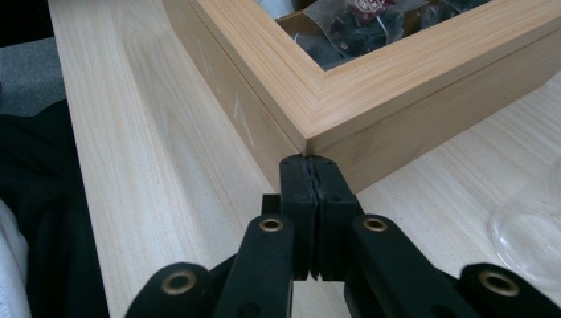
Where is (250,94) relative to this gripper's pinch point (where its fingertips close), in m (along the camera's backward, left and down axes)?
(-0.002, 0.020, -0.032)

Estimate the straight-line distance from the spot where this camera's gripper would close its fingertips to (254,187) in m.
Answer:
0.075

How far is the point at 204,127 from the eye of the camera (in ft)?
0.685

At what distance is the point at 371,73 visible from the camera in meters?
0.110

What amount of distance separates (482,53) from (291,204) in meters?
0.104

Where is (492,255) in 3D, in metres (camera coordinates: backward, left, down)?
(-0.157, -0.117, 0.053)

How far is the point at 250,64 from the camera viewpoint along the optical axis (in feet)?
0.379

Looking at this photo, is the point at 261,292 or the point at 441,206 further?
the point at 441,206

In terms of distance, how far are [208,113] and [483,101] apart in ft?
0.595

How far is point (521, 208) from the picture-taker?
170 millimetres

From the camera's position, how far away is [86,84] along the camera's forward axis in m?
0.236

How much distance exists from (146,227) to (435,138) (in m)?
0.183

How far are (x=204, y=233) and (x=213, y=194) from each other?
0.025 metres

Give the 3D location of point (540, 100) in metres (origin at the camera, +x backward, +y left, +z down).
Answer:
(-0.217, -0.198, -0.044)

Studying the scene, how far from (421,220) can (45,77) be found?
1.568 m

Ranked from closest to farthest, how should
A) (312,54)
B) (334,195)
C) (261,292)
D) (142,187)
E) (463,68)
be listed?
(261,292)
(334,195)
(463,68)
(312,54)
(142,187)

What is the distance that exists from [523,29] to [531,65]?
6.1cm

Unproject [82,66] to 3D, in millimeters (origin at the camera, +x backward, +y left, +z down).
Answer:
(-247, 171, -79)

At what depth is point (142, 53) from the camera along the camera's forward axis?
255 millimetres

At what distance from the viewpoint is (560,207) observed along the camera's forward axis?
17.0cm

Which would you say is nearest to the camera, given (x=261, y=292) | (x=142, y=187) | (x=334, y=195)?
(x=261, y=292)

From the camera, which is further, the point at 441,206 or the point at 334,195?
the point at 441,206

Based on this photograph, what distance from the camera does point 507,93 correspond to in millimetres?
186

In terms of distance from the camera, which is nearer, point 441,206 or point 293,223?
point 293,223

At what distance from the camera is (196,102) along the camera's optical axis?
0.729 feet

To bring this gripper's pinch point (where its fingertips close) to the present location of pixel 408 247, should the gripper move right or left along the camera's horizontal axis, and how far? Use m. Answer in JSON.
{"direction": "right", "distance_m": 0.019}

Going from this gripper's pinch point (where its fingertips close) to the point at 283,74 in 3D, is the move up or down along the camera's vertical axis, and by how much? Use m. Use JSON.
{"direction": "up", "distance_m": 0.039}
